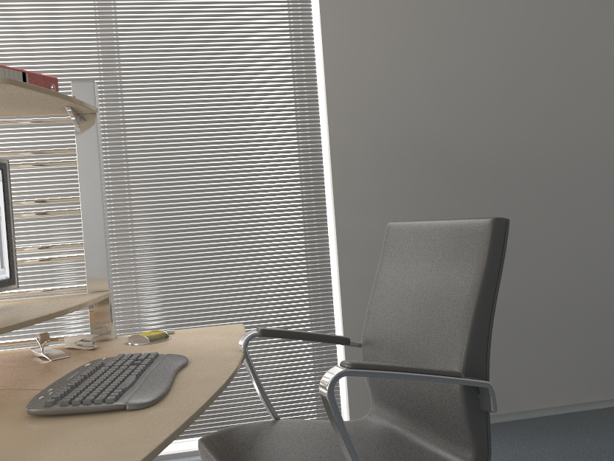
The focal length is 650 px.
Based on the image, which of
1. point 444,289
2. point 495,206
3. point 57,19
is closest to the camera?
point 444,289

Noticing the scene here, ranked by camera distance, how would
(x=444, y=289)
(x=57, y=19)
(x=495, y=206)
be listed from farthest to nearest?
(x=495, y=206) → (x=57, y=19) → (x=444, y=289)

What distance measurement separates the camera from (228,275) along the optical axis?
3.09 m

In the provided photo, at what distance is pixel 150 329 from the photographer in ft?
9.97

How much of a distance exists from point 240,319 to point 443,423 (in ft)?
5.54

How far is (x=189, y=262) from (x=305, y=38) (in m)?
1.20

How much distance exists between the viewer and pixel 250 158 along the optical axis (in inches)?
122

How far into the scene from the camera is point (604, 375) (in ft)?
11.0

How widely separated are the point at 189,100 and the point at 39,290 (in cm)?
128

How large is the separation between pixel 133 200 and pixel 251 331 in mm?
1455

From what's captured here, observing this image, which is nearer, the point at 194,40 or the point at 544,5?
the point at 194,40

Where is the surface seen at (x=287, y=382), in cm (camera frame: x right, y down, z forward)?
(-10, 73, 314)

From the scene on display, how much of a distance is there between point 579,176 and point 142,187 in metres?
2.17

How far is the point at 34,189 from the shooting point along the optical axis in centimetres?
295

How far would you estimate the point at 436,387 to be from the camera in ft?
5.01

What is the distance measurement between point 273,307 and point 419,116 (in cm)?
116

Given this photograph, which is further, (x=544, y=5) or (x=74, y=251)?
(x=544, y=5)

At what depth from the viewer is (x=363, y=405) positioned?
3137 millimetres

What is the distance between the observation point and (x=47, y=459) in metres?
1.03

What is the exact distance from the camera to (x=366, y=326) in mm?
1859

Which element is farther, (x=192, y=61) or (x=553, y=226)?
(x=553, y=226)

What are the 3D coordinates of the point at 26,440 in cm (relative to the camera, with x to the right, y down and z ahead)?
(-48, 36, 113)

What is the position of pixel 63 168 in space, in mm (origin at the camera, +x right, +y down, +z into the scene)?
(-1099, -280, 2971)
